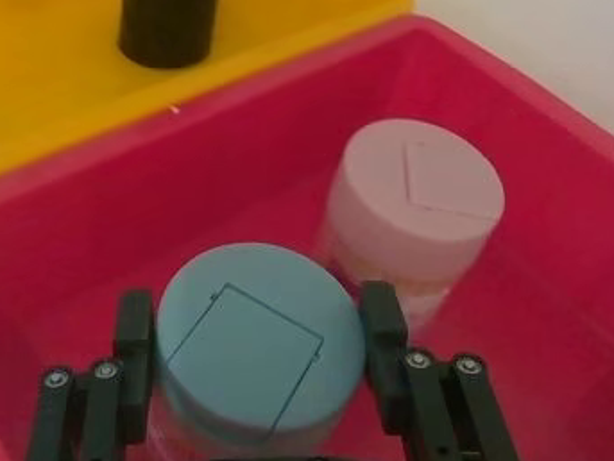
The camera sees the blue-lidded jar @ (251, 349) at a depth of 0.165 m.
Seen from the camera, the surface at (165, 352) lies at a depth of 0.160 m.
With the surface at (487, 150) set to zero depth, the surface at (493, 11) sits at 0.093 m.
The distance between the lens and the surface at (337, 192) is 0.219 m.
The surface at (199, 440) has a depth from the camera of 0.167 m.
From the lens, the surface at (310, 354) is about 0.167 m away.
Measured point to point, the surface at (312, 383) and the blue-lidded jar @ (251, 349) are 0.016 m apart.
